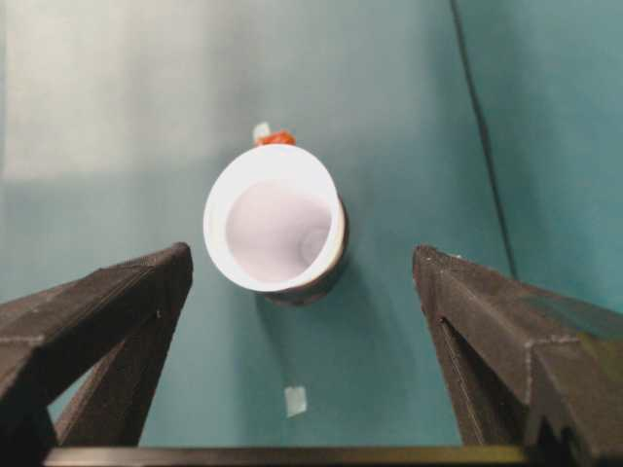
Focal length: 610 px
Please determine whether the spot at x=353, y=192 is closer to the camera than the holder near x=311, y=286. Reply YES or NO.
NO
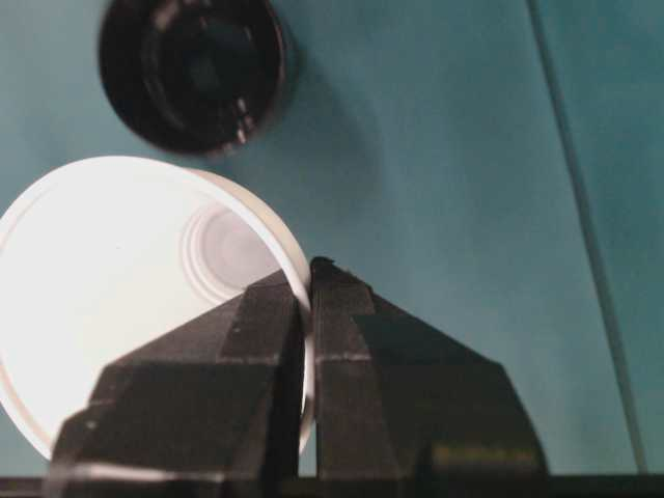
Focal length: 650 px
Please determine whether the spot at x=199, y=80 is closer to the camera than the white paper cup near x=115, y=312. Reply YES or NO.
NO
